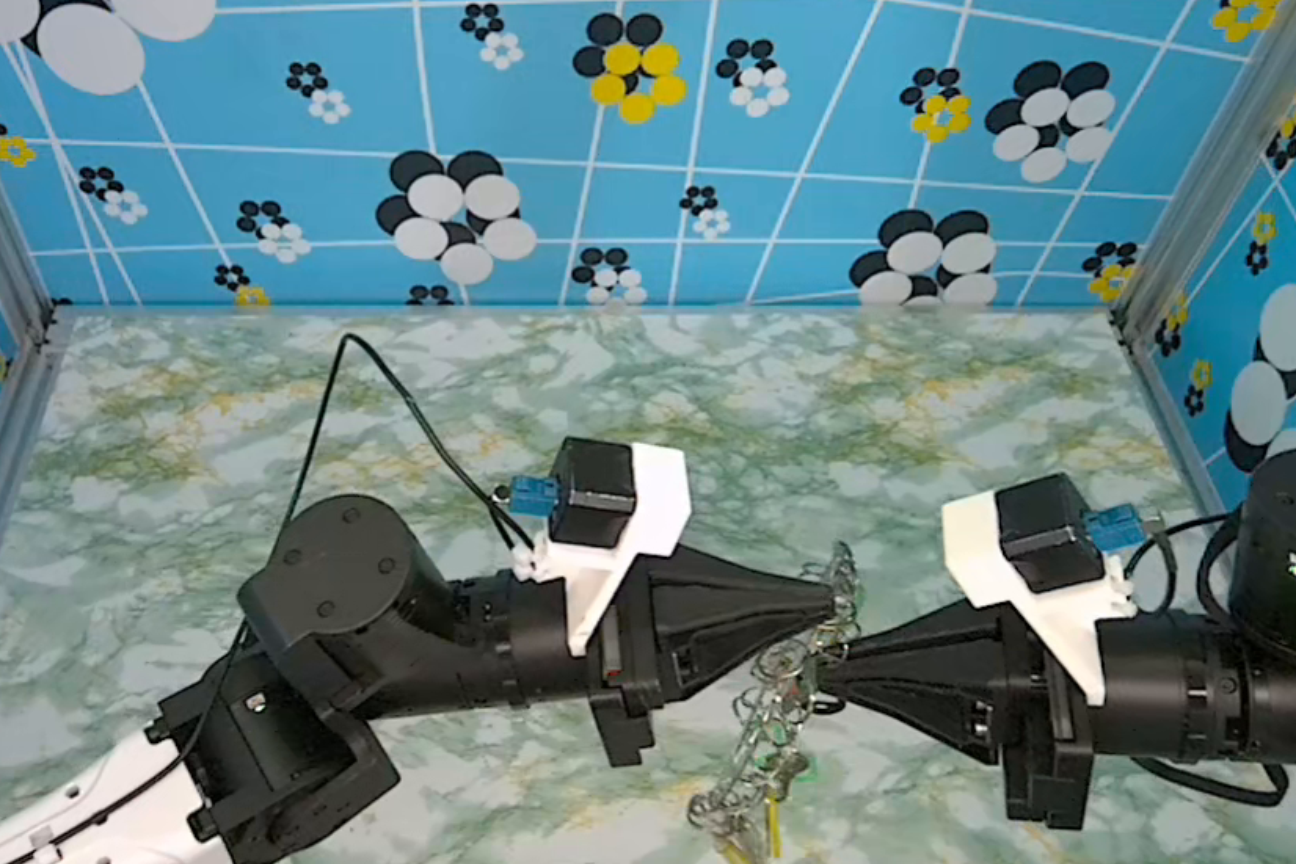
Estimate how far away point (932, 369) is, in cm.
117.6
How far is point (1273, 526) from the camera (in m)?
0.390
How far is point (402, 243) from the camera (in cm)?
120.4
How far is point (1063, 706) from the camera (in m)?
0.439
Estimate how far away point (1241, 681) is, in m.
0.433
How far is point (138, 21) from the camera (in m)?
1.001
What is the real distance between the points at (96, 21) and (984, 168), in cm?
83.6
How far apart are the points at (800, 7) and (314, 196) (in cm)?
49.3
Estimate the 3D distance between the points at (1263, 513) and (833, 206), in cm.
80.4
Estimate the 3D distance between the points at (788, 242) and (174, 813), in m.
0.915
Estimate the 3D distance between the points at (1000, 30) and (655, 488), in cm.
78.9
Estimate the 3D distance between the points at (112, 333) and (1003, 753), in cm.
98.7
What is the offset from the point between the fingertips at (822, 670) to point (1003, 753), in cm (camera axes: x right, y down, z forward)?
7.1, 3.1, -1.8
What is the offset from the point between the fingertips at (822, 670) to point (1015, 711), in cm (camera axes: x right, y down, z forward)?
6.3, 0.5, -4.9
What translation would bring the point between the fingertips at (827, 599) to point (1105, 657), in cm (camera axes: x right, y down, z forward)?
9.6, 1.6, -3.8
